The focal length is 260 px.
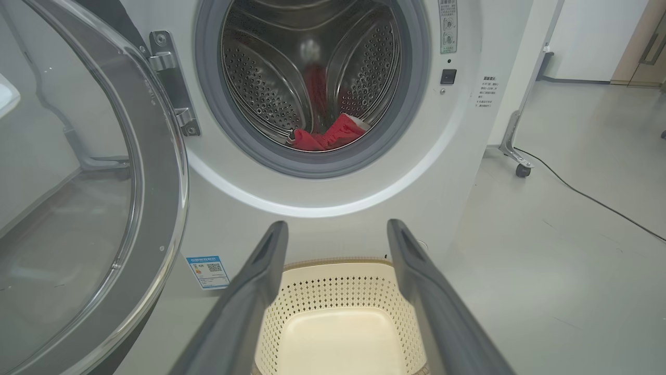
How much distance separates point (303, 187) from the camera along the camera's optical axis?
479mm

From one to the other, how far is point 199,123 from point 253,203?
160 millimetres

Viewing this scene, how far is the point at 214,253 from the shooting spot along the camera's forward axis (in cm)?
50.4

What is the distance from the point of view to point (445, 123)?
0.422 m

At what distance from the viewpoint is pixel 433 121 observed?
1.377ft

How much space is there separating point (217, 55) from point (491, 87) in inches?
15.86

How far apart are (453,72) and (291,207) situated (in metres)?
0.353

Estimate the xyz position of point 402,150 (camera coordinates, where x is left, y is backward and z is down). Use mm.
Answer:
(-122, -450, -86)

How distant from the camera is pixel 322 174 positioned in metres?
0.469

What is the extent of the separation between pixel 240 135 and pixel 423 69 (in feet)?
0.985

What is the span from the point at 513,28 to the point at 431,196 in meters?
0.286

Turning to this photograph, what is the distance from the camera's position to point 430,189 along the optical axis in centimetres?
48.5

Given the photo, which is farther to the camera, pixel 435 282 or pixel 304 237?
pixel 304 237

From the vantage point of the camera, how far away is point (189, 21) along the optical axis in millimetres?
307

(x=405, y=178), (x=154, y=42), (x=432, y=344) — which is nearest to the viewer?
(x=432, y=344)

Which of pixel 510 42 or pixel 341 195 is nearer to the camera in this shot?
pixel 510 42

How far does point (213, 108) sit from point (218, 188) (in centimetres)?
13.6

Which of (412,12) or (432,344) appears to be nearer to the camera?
(432,344)

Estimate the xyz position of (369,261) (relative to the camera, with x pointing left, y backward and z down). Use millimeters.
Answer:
(-70, -503, 124)

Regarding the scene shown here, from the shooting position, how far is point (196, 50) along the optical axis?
33.4 cm

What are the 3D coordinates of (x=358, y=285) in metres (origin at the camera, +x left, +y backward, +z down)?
(-0.051, -0.520, 0.178)

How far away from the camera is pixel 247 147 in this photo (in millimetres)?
424

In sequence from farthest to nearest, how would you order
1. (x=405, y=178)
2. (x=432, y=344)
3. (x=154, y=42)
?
(x=405, y=178), (x=154, y=42), (x=432, y=344)
